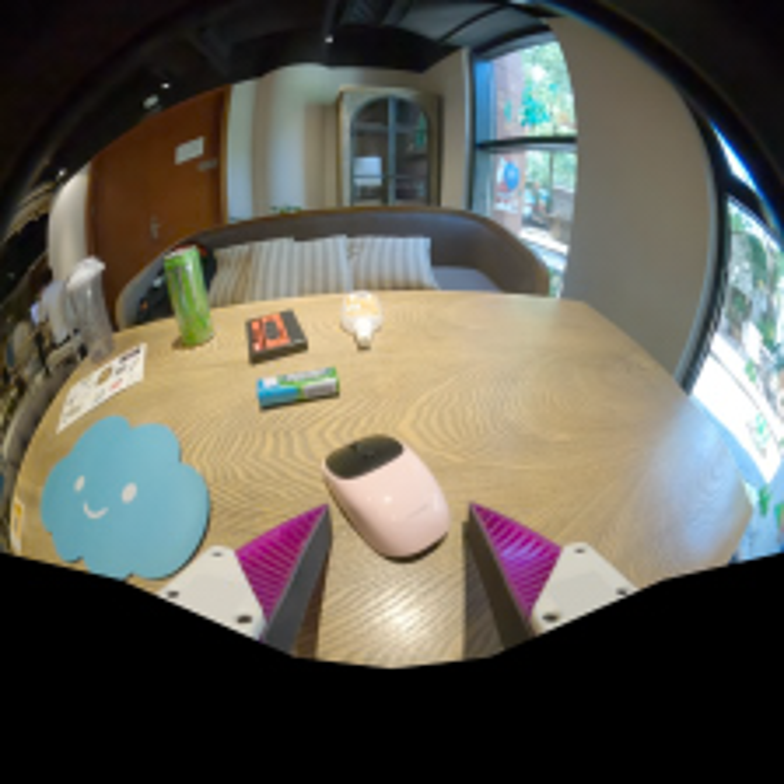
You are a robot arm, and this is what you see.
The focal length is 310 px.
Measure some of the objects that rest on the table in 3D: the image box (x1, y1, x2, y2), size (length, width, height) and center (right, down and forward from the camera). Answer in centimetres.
pink computer mouse: [322, 434, 448, 556]; [9.3, 6.1, 3.0]; [-0.4, 7.2, 20.2] cm

